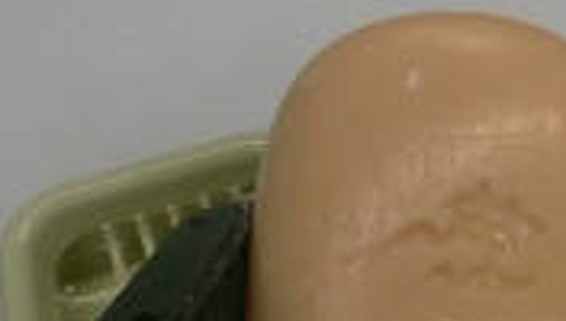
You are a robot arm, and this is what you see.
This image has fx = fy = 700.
> How far does point (406, 264) lie from the point of view of this shot? [millimeters] No need to be exact.
77
> distance from camera to the pale yellow-green slotted soap dish seen at (85, 251)? [millimeters] No need to be exact.
194
> How far does the camera sit from the tan oval soap bar seen at (467, 306)? [millimeters] No need to be exact.
74
